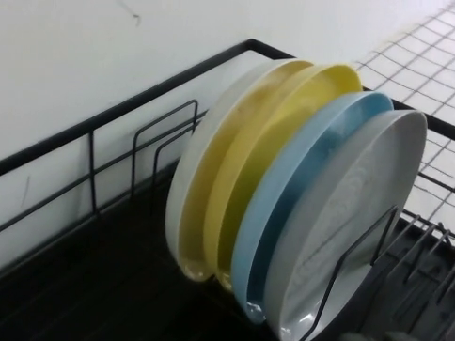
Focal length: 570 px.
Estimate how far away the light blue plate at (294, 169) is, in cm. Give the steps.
Physical span ≈ 16.1 cm
Edge pixels: (235, 294), (357, 93)
Span in pixels = √((357 - 235)² + (294 - 93)²) = 235 px
Distance = focal length · physical span / span in pixels = 570 · 16.1 / 235 = 39.1 cm
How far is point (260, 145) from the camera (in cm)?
37.5
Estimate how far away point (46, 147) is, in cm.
44.2
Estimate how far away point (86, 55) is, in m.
0.421
